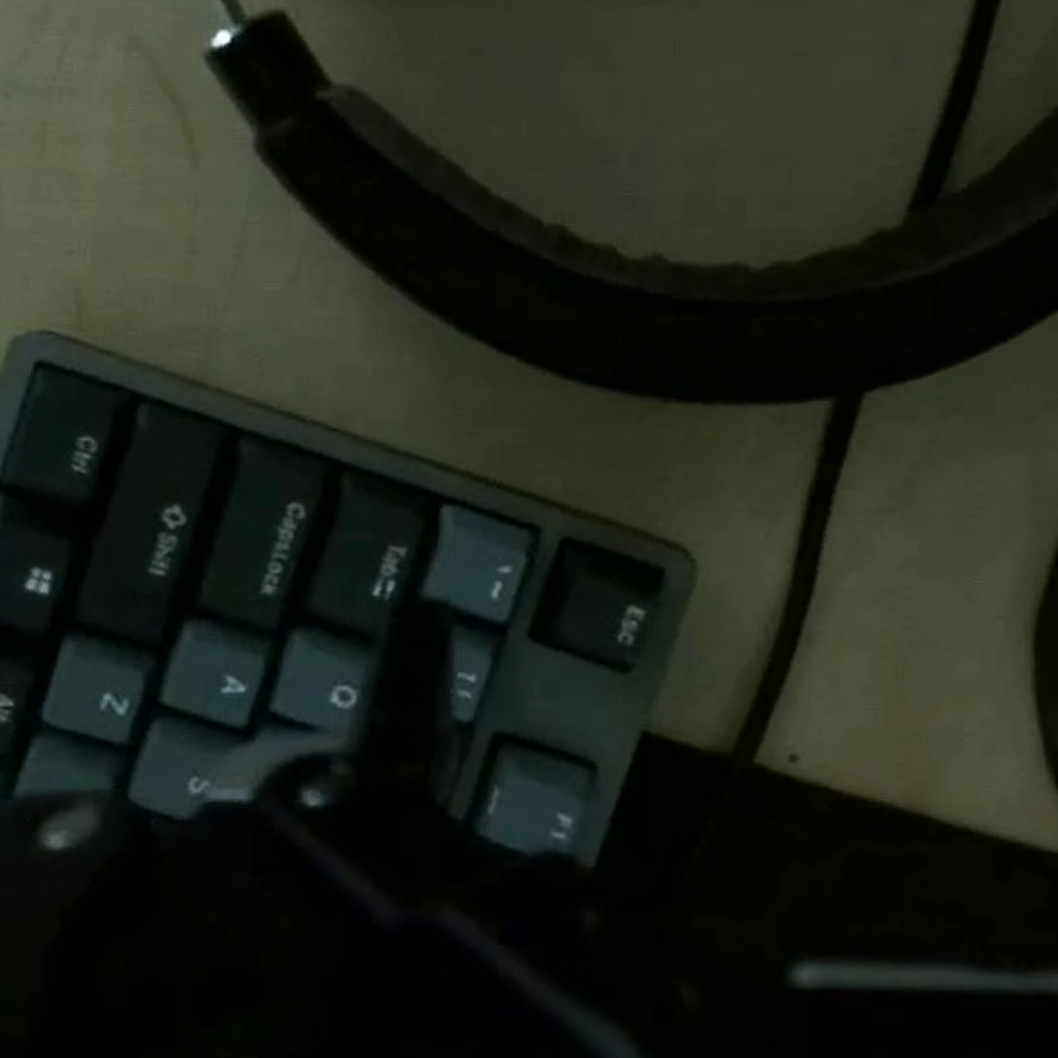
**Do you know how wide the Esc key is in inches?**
Around 0.8 inches.

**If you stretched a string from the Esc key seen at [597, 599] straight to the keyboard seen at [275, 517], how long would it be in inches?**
Around 2.3 inches.

